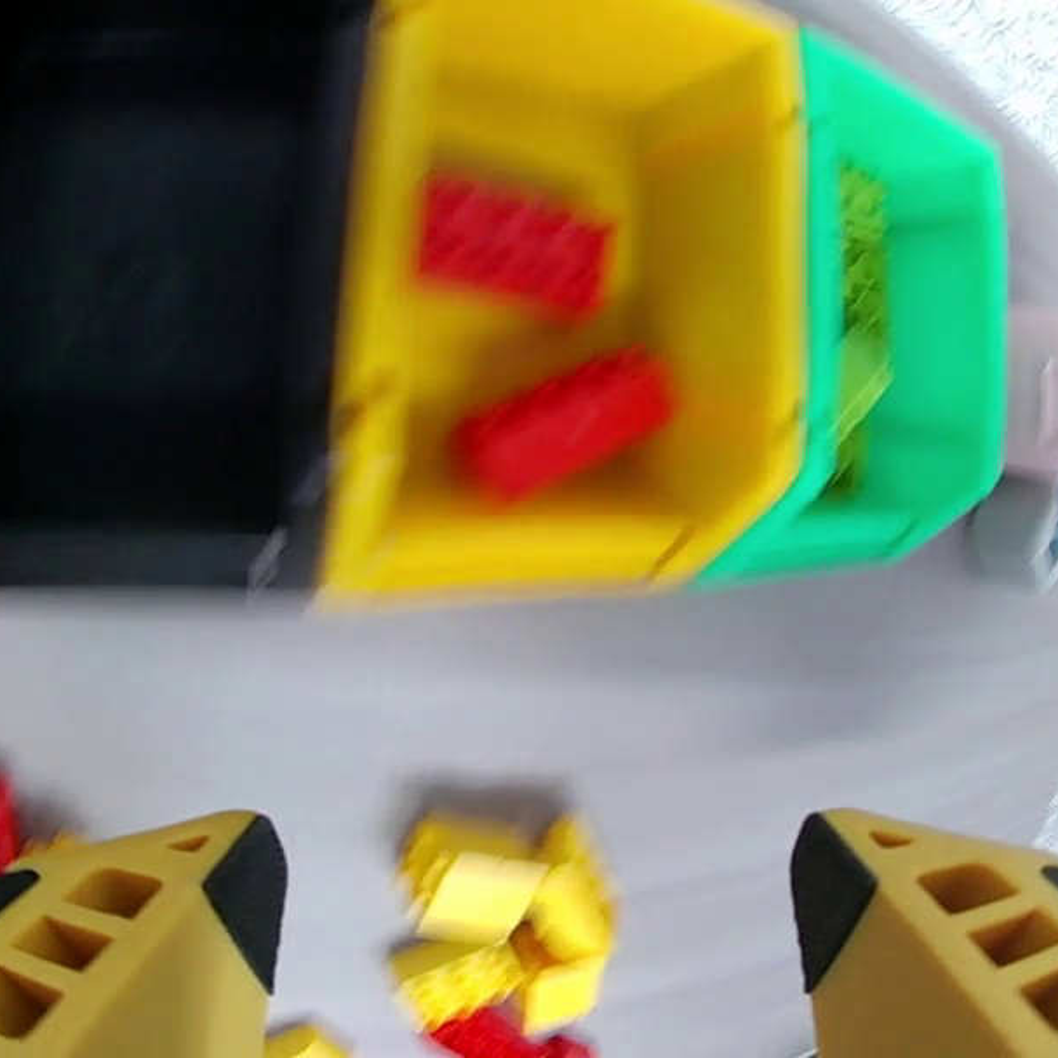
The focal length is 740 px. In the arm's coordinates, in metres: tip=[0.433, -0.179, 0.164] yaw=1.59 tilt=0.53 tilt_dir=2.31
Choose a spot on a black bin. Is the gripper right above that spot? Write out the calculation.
Black bin: at (110, 314)
Spot straight below the gripper: (322, 606)
Error right in the picture ~ -0.065 m
Error up in the picture ~ 0.093 m
Picture right, in the arm's axes = (cos(yaw), sin(yaw)) = (cos(1.59), sin(1.59)) = (-0.019, 1.000)
Picture up, in the arm's axes = (-sin(yaw), cos(yaw)) = (-1.000, -0.019)
Move = error right * picture right + error up * picture up = -0.065 * (-0.019, 1.000) + 0.093 * (-1.000, -0.019) = (-0.092, -0.067) m
Target = tip + move = (0.433, -0.179) + (-0.092, -0.067) = (0.341, -0.246) m
Distance to move = sqrt((-0.092)**2 + (-0.067)**2) = 0.114 m
Lined up (within 0.02 m)? 0.114 >= 0.02, so no
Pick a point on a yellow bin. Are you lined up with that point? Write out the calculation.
Yellow bin: at (719, 296)
Spot straight below the gripper: (322, 606)
Error right in the picture ~ 0.110 m
Error up in the picture ~ 0.098 m
Picture right, in the arm's axes = (cos(yaw), sin(yaw)) = (cos(1.59), sin(1.59)) = (-0.019, 1.000)
Picture up, in the arm's axes = (-sin(yaw), cos(yaw)) = (-1.000, -0.019)
Move = error right * picture right + error up * picture up = 0.110 * (-0.019, 1.000) + 0.098 * (-1.000, -0.019) = (-0.100, 0.108) m
Target = tip + move = (0.433, -0.179) + (-0.100, 0.108) = (0.333, -0.071) m
Distance to move = sqrt((-0.100)**2 + 0.108**2) = 0.147 m
Lined up (within 0.02 m)? 0.147 >= 0.02, so no
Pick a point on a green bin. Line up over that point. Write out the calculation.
Green bin: at (945, 383)
Spot straight below the gripper: (322, 606)
Error right in the picture ~ 0.230 m
Error up in the picture ~ 0.080 m
Picture right, in the arm's axes = (cos(yaw), sin(yaw)) = (cos(1.59), sin(1.59)) = (-0.019, 1.000)
Picture up, in the arm's axes = (-sin(yaw), cos(yaw)) = (-1.000, -0.019)
Move = error right * picture right + error up * picture up = 0.230 * (-0.019, 1.000) + 0.080 * (-1.000, -0.019) = (-0.084, 0.228) m
Target = tip + move = (0.433, -0.179) + (-0.084, 0.228) = (0.349, 0.049) m
Distance to move = sqrt((-0.084)**2 + 0.228**2) = 0.243 m
Already lined up (within 0.02 m)? 0.243 >= 0.02, so no
